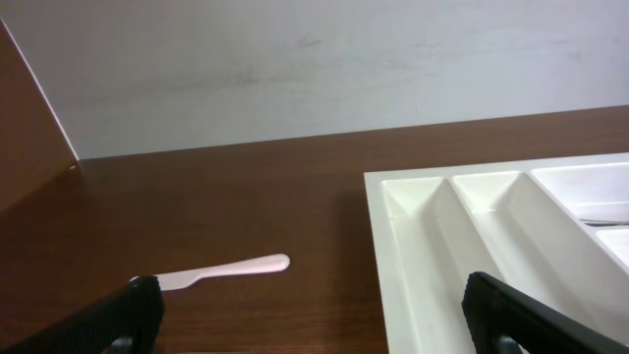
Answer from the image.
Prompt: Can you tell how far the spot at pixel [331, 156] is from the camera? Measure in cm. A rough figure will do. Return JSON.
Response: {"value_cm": 53}

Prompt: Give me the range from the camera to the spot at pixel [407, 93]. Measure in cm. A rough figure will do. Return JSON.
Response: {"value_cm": 57}

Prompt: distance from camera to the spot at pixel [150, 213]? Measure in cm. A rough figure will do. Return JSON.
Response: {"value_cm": 44}

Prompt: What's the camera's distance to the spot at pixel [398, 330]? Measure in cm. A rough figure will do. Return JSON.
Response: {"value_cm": 20}

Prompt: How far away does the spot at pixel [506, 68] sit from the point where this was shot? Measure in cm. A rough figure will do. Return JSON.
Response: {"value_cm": 54}

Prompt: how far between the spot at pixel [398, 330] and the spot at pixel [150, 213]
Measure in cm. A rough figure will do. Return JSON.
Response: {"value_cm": 38}

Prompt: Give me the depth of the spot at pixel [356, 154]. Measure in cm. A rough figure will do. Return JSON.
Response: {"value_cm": 53}

